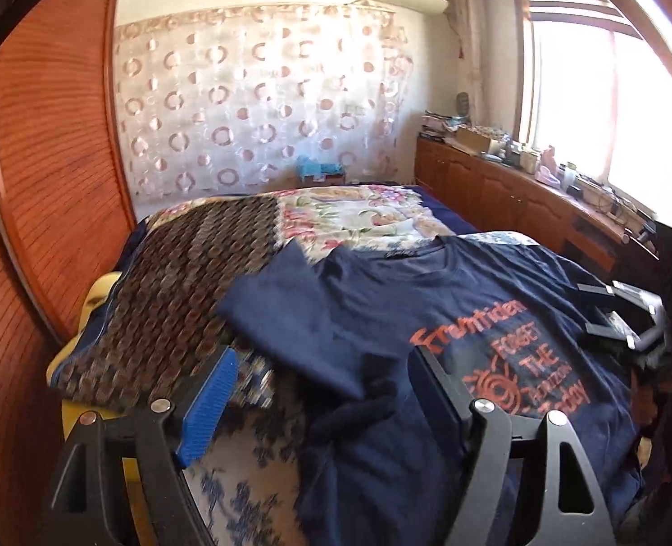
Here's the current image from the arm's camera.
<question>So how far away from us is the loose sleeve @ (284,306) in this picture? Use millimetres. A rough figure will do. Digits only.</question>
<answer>222</answer>
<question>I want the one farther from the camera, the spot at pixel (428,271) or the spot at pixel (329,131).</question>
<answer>spot at pixel (329,131)</answer>
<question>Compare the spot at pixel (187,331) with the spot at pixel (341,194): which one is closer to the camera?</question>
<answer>spot at pixel (187,331)</answer>
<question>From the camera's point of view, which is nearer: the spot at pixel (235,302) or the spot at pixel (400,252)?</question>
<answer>spot at pixel (235,302)</answer>
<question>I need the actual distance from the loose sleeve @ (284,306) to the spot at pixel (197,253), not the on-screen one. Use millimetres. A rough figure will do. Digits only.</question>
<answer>114</answer>
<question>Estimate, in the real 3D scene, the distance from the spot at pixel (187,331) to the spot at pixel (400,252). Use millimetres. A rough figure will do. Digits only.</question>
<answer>326</answer>
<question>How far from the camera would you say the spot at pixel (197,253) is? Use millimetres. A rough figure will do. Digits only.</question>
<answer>257</answer>
